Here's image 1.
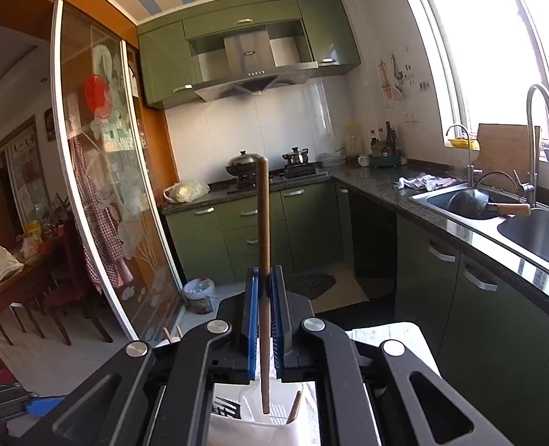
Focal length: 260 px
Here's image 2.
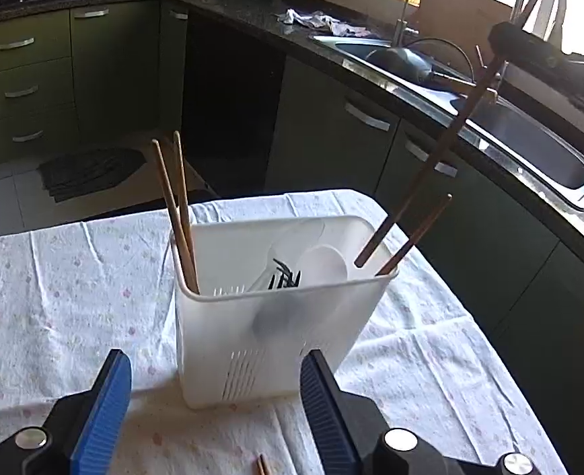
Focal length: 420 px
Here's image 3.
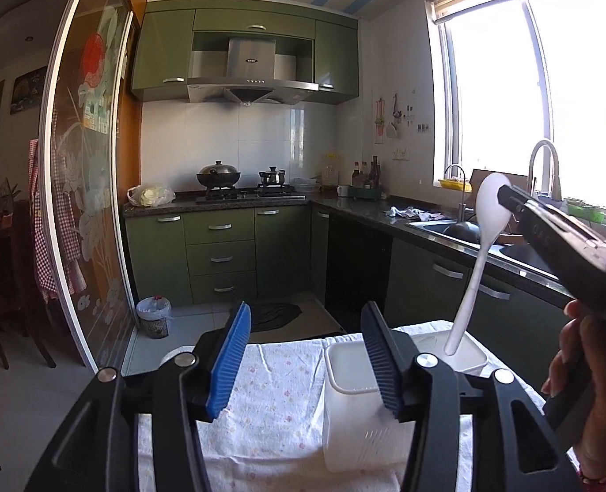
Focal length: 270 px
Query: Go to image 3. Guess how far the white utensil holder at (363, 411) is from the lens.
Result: 0.18 m
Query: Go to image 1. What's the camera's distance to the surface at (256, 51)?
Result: 1.71 m
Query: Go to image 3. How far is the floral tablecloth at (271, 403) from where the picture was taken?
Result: 0.34 m
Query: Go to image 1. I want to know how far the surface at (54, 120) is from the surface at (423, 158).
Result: 2.05 m
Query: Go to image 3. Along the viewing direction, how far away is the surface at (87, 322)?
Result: 0.86 m
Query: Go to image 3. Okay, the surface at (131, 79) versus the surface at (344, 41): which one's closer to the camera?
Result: the surface at (131, 79)
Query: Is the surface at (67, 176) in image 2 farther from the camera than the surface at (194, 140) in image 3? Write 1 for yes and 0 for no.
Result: 0
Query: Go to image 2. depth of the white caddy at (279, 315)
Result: 0.25 m
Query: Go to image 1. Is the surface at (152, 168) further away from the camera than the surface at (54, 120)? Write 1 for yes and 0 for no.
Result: 1
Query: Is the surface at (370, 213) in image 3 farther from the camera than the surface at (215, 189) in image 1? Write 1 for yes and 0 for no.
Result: 0
